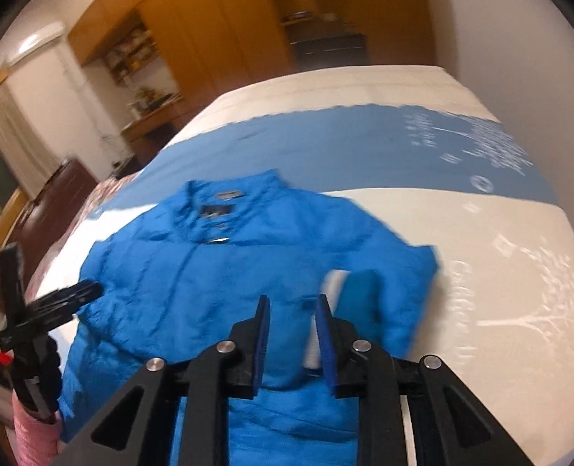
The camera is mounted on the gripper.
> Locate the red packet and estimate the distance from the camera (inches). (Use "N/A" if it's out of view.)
N/A
